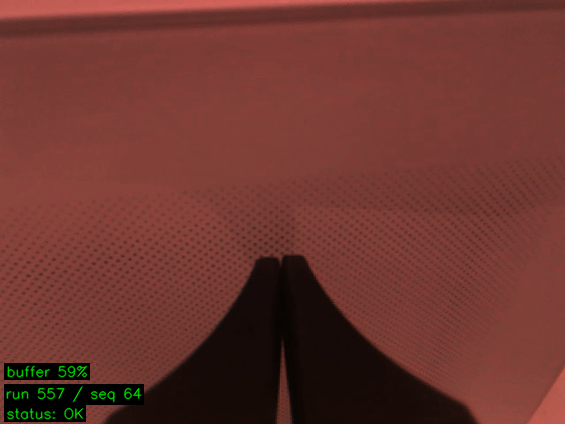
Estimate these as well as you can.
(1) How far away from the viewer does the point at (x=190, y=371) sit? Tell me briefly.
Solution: 7.0 cm or so.
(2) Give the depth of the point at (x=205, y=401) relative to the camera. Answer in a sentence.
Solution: Its depth is about 6.0 cm.
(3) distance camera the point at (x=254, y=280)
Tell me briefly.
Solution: Roughly 10.3 cm from the viewpoint.
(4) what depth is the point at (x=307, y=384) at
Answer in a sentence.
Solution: The camera is 6.5 cm from the point at (x=307, y=384).
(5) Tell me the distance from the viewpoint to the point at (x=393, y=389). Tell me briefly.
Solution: Estimated at 6.2 cm.
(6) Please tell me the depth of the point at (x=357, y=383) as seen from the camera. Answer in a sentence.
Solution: The point at (x=357, y=383) sits about 6.4 cm away.
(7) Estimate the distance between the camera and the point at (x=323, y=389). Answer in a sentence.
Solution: I'd say 6.3 cm.
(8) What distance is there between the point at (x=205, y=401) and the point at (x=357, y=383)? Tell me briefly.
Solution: Just about 2.2 cm.
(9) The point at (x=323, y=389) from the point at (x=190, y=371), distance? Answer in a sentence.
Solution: I'd say 2.2 cm.
